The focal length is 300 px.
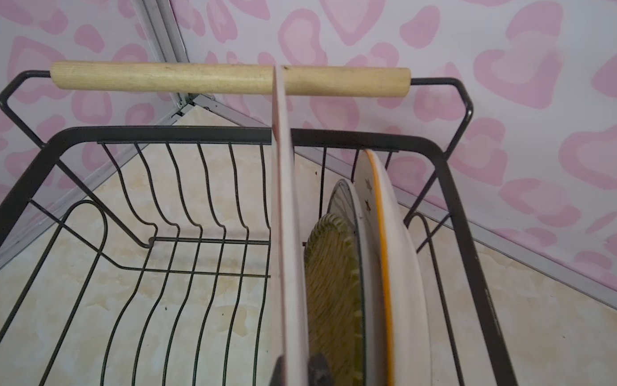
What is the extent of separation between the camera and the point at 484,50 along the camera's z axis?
0.889 ft

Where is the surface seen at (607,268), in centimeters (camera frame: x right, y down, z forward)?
(32.9, 7.8, 33.7)

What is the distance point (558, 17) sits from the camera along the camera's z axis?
23.4 centimetres

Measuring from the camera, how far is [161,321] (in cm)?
30.1

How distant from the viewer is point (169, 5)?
43.7cm

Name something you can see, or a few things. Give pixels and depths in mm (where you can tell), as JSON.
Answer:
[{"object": "yellow woven plate", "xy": [335, 286]}, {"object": "starred plate", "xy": [395, 258], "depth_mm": 108}, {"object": "black-rimmed plate", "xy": [340, 198]}]

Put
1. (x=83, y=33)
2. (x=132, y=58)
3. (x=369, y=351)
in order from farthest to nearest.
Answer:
(x=132, y=58), (x=83, y=33), (x=369, y=351)

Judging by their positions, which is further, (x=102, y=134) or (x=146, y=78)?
(x=102, y=134)

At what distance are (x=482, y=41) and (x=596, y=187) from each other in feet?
0.56

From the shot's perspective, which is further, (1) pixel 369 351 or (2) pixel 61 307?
(2) pixel 61 307

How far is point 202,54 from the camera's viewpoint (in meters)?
0.48

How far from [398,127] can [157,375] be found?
35.7 cm

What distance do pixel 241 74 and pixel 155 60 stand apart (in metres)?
0.38

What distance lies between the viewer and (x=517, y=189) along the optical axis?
1.100 ft

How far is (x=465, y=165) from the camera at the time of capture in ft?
1.15

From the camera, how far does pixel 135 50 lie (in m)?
0.46

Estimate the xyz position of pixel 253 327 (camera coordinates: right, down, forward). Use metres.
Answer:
(-0.056, 0.129, 0.300)

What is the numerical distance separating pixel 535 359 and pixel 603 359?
6.4 centimetres
